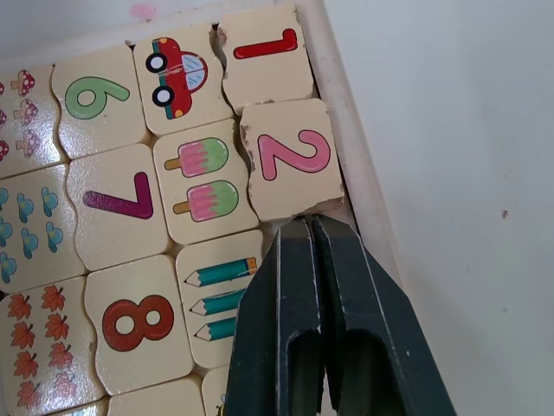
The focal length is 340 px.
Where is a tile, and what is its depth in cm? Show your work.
Location: (112, 185)
Opposite edges: (104, 153), (126, 261)
Size in the image = √((126 - 104)² + (261 - 153)²) = 110 px
Actual size ≈ 3.5 cm
Distance = focal length · actual size / size in the image = 340 · 3.5 / 110 = 10.8 cm
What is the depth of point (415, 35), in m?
0.11
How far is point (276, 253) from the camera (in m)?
0.08
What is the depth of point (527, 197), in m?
0.10
